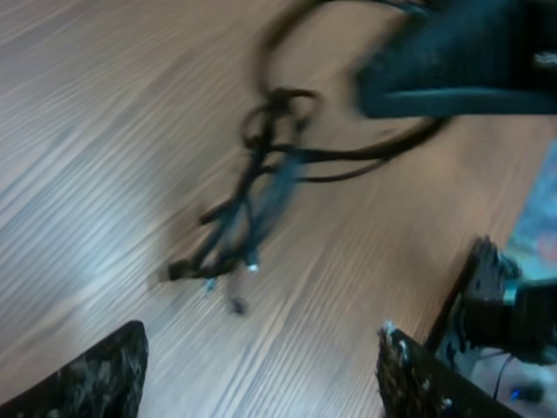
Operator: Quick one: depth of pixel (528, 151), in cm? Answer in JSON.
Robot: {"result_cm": 76.1}
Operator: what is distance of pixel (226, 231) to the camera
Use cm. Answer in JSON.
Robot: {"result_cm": 41.5}
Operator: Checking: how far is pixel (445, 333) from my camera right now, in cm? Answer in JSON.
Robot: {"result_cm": 50.7}
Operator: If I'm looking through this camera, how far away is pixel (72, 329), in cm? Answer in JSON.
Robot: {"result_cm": 32.5}
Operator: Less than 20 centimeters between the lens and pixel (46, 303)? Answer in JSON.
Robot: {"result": false}
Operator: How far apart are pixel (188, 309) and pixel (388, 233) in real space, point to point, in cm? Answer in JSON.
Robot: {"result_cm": 29.5}
